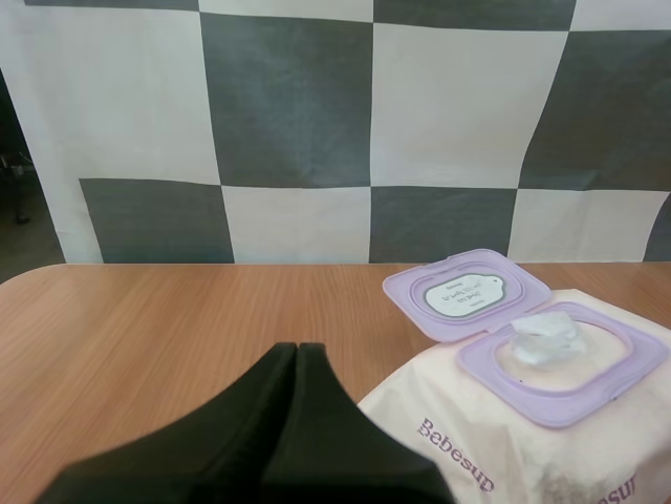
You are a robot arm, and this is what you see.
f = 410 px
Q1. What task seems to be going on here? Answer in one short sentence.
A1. The gripper seems to be about to pull a wipe from the pack or close its lid.

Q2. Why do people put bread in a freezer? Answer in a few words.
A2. To keep it from going stale or mouldy

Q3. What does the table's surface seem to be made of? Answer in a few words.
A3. Wood or wood-look laminate

Q4. how far point (109,343) from the pack at (525,436)
In cm, please. Round it.
A4. 33 cm

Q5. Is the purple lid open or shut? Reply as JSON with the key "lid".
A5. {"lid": "open"}

Q6. Is the pack at (525,436) located more distant from the camera compared to point (408,327)? Return a boolean.
A6. false

